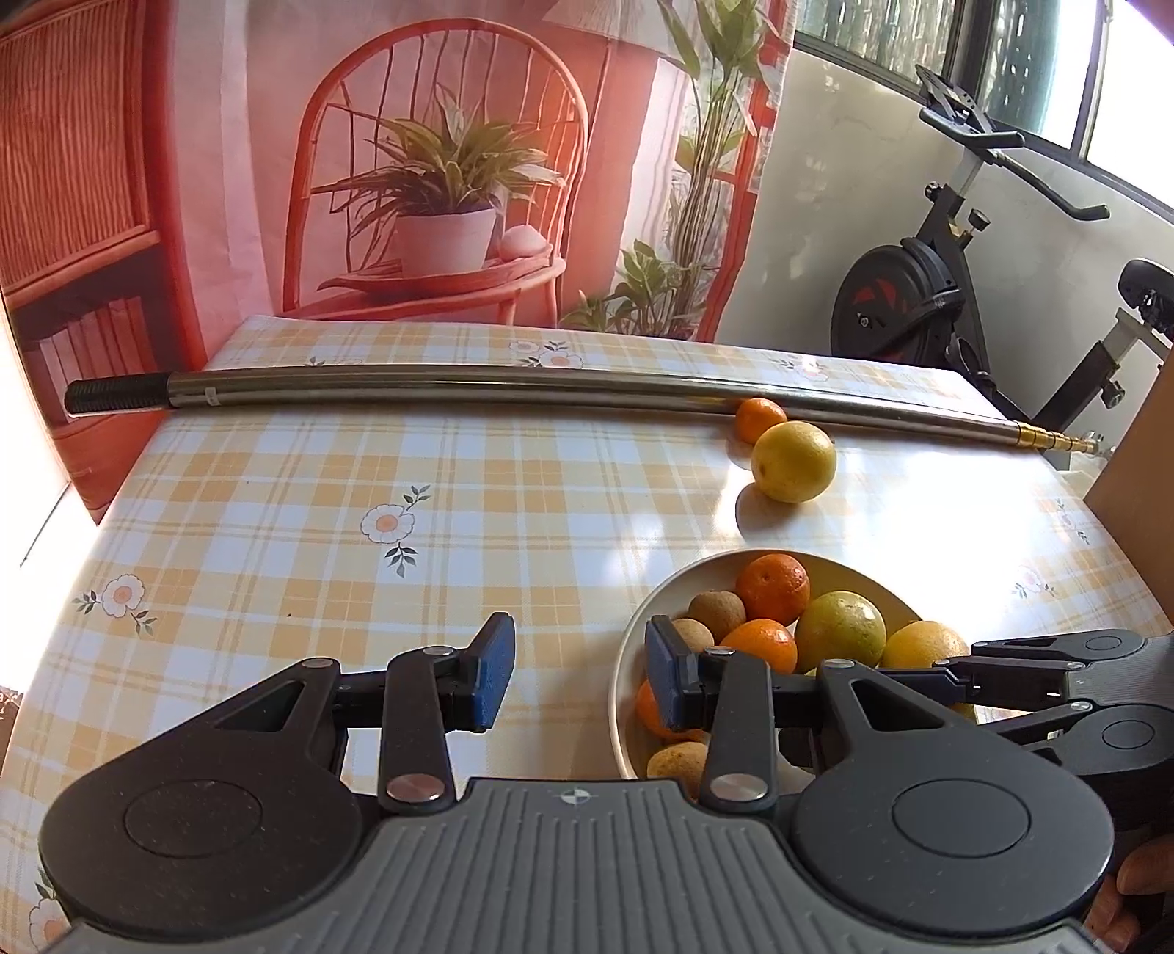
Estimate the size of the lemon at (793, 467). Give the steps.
Physical size ≈ 5.4 cm
Edges: (793, 421), (793, 503)
Size in pixels = 503 − 421 = 82 px
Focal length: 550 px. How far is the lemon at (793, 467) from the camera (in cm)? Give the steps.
Distance = focal length × physical size / size in pixels = 550 × 5.4 / 82 = 36.2 cm
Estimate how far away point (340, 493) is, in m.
0.31
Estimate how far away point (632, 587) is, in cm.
29.3
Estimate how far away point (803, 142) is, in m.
1.18
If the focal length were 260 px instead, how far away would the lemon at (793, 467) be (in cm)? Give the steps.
Distance = focal length × physical size / size in pixels = 260 × 5.4 / 82 = 17.1 cm
